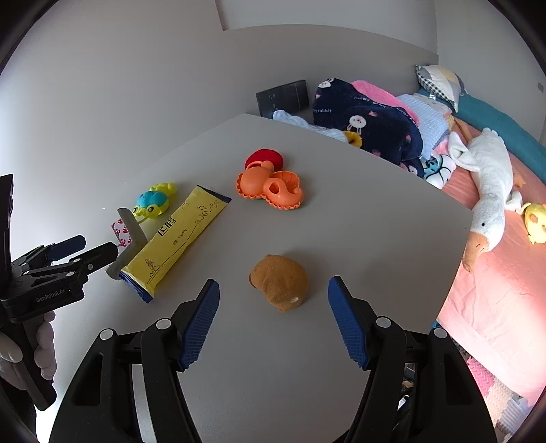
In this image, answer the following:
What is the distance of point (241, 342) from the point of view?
5.60 inches

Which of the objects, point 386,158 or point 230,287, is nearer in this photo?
point 230,287

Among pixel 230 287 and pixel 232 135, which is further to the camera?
pixel 232 135

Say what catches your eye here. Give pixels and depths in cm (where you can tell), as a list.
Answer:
- brown plush toy [279, 286]: 14.0 cm
- white goose plush [491, 183]
- bed [494, 307]
- guard [131, 234]: 18.8 cm

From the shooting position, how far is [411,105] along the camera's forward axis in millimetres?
613

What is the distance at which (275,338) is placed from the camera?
14.2 cm

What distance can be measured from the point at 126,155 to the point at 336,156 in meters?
0.382

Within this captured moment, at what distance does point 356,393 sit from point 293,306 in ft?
0.278

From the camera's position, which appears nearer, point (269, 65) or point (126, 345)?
point (126, 345)

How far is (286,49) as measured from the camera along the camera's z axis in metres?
0.388

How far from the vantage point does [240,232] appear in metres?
0.211

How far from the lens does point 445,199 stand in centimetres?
19.0

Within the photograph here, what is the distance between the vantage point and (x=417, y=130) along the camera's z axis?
1.176 feet

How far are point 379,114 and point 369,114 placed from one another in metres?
0.023

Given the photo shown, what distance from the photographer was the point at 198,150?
354 millimetres

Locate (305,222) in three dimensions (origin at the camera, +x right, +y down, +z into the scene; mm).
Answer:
(32, -7, 205)

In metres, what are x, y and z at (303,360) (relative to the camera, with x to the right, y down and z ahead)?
(0.022, 0.094, 0.128)

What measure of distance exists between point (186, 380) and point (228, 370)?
0.127ft
